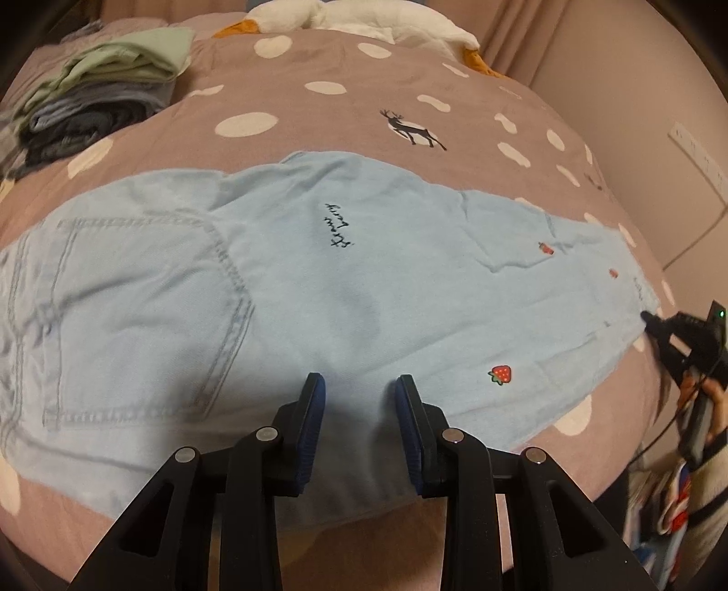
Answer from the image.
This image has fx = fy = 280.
Q: What's the distance to the surface at (306, 478) from the camera position (cm)?
A: 7.2
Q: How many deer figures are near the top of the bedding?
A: One deer figure.
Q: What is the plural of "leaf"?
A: The plural of "leaf" is "leaves".
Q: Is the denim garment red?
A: No, the denim garment is light blue.
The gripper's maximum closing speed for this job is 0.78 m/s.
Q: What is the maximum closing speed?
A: The maximum closing speed is 0.78 m/s.
Q: I need to know: is the pants at (318, 282) over 6 cm from the camera? Reply YES or NO.
A: YES
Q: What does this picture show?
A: Light blue denim with strawberry designs is spread on a brownish-pink spotted bed, with black grippers in view and a stack of folded clothes at the upper left.
Q: Depth reading at the bed at (318, 113) (cm)?
A: 26.6
